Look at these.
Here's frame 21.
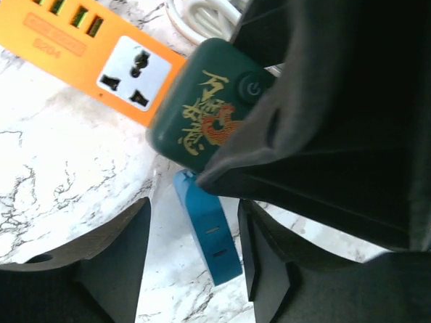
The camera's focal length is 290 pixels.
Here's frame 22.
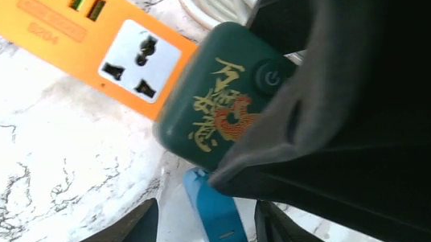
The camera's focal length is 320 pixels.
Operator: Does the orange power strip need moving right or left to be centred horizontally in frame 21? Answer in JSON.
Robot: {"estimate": "right"}
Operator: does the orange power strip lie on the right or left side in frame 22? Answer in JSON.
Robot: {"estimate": "left"}
